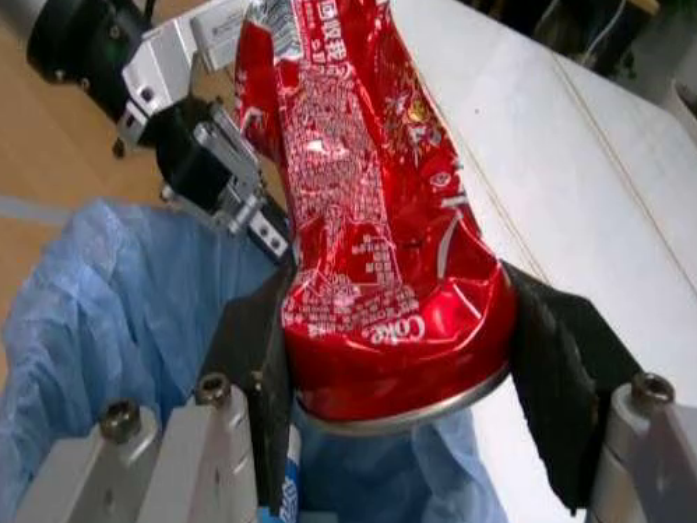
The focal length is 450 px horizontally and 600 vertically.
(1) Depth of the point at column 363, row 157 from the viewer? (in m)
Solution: 0.131
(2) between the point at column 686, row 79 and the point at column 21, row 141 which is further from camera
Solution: point at column 686, row 79
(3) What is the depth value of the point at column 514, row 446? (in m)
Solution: 0.344
